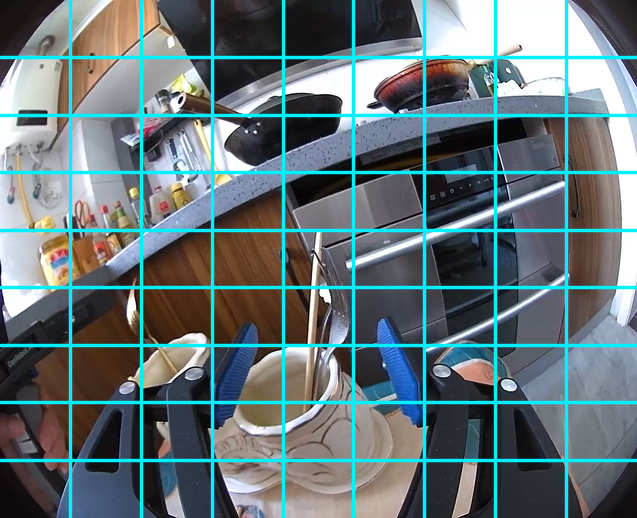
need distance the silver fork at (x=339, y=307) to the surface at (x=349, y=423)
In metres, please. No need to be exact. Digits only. 0.08
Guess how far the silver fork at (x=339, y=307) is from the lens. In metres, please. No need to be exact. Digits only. 0.15
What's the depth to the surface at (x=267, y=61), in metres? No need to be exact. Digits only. 0.68
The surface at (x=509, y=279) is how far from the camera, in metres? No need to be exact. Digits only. 0.40
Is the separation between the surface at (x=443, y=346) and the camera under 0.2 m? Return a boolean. false
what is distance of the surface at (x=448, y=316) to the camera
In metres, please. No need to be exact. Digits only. 0.43
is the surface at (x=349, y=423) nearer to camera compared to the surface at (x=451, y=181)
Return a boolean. true
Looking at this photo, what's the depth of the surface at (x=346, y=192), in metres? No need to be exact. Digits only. 0.37
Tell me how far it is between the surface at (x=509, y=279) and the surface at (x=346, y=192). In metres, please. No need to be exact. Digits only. 0.39
